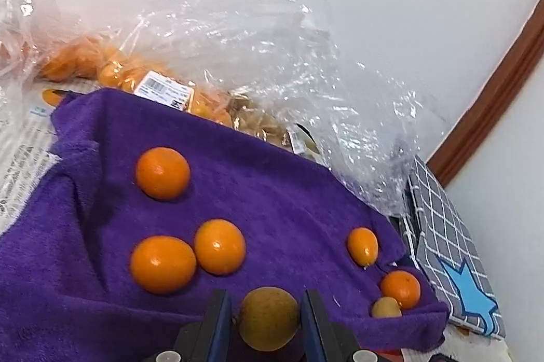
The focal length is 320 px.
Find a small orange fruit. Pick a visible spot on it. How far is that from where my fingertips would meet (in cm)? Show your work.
Where the fingertips would meet: pixel (264, 300), depth ~ 13.1 cm
Small orange fruit: pixel (161, 265), depth ~ 15.5 cm
Ahead = object depth - fingertip depth = 15.5 - 13.1 = 2.4 cm
Right of the fingertips ~ -5.2 cm
Down from the fingertips ~ -1.1 cm
Distance = sqrt(ahead**2 + right**2 + down**2) = sqrt(2.4**2 + (-5.2)**2 + (-1.1)**2) = 5.8 cm
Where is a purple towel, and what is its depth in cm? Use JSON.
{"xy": [57, 302], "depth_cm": 9.9}
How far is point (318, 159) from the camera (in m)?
0.374
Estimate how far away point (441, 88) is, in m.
0.569
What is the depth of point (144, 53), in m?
0.310
